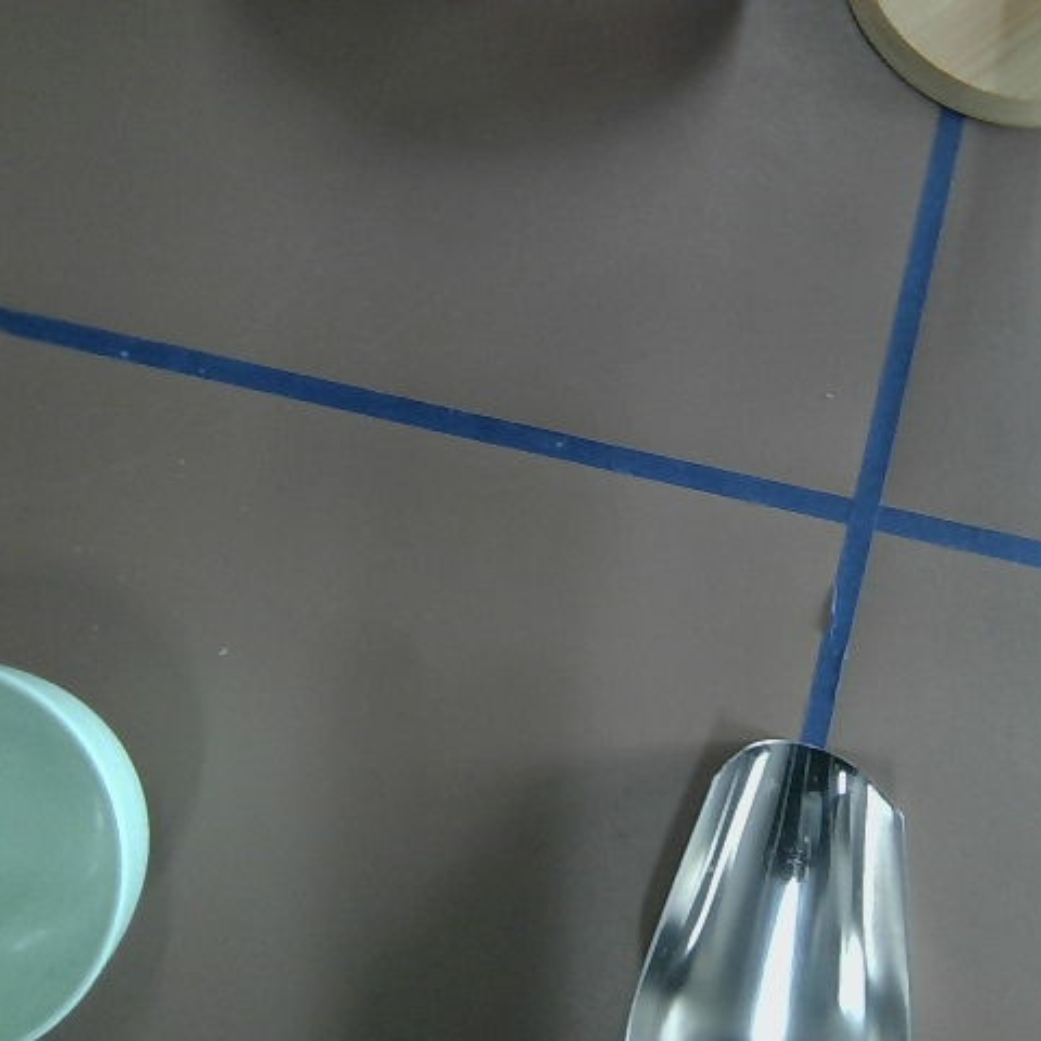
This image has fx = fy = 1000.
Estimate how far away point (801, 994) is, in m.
0.35
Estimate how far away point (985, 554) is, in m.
0.38
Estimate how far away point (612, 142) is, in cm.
38.9
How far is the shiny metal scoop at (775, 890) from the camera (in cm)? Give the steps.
Actual size: about 8.5 cm
Endpoints: (671, 890), (903, 890)
Size in the image = 903 - 671 = 232 px
Distance = focal length * actual size / size in the image = 1000 * 8.5 / 232 = 36.6 cm
